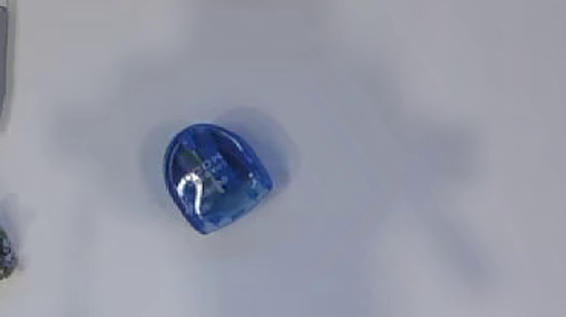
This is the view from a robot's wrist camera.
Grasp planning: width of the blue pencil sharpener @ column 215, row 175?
3.6 centimetres.
